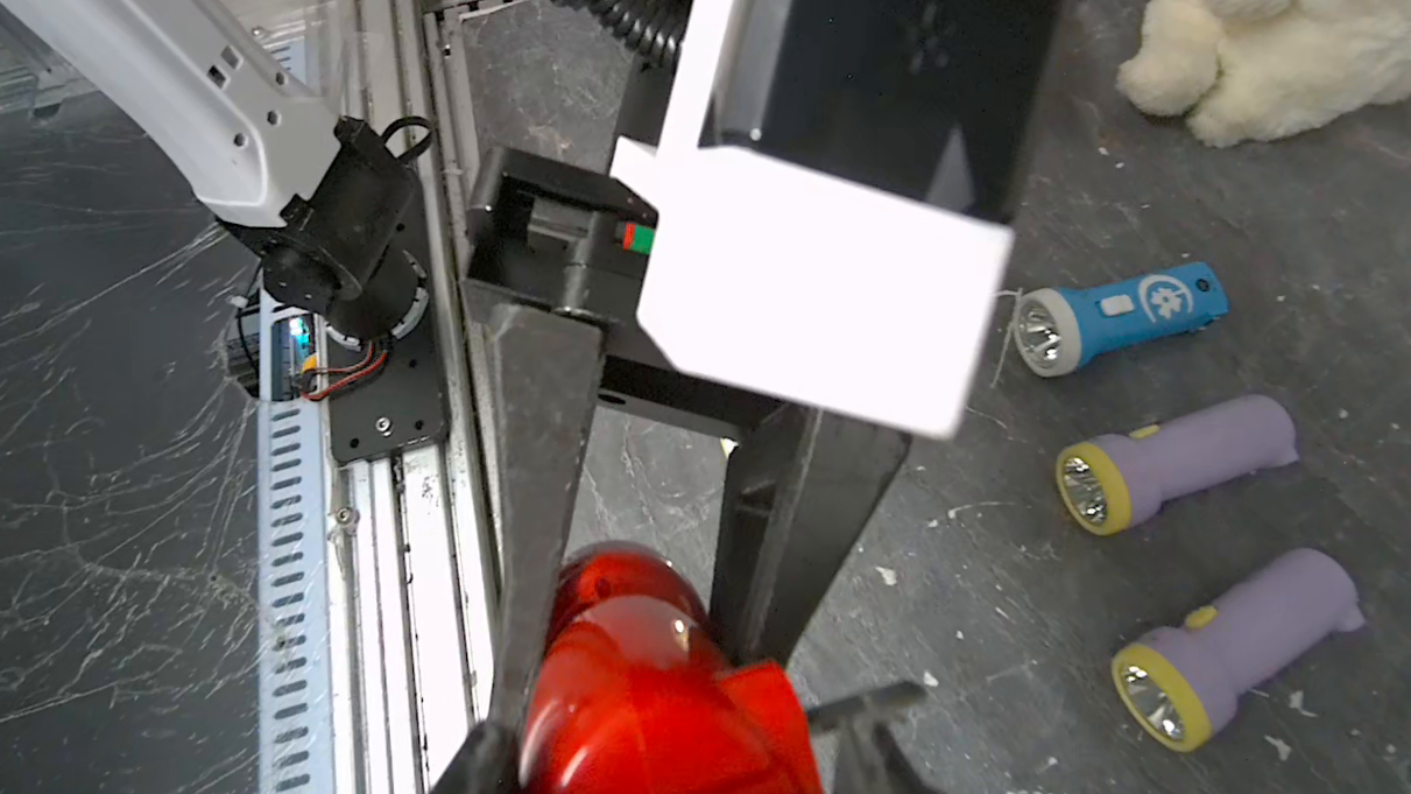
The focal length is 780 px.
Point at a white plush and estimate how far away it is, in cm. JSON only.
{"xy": [1276, 30], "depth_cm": 49.1}
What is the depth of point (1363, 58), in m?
0.474
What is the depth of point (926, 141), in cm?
6.1
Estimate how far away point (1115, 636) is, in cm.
41.3
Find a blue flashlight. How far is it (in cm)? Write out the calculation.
Location: (1073, 322)
Edges: (1015, 341), (1223, 289)
Apparent size = √((1223 − 1015)² + (341 − 289)²) = 214 px
Physical size ≈ 12.2 cm
Distance from the camera = focal length × physical size / apparent size = 780 × 12.2 / 214 = 44.5 cm
